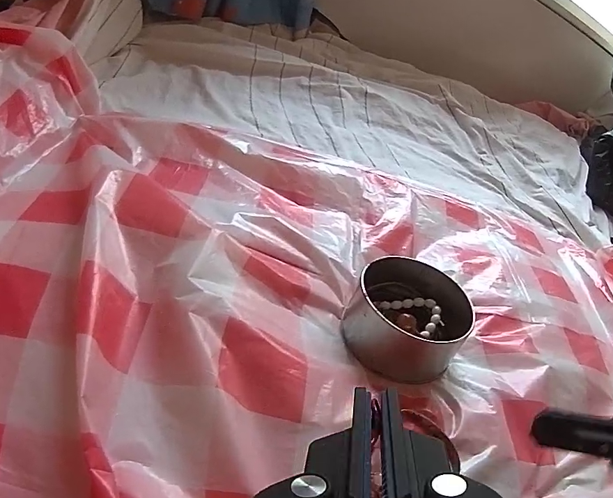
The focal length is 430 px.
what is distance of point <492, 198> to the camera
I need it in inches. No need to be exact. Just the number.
27
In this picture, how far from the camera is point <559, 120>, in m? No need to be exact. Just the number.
1.10
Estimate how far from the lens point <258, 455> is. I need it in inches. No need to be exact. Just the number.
9
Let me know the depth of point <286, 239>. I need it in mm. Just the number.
380
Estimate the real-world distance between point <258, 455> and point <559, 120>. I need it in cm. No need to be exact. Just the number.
129
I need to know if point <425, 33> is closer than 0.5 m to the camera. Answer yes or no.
No.
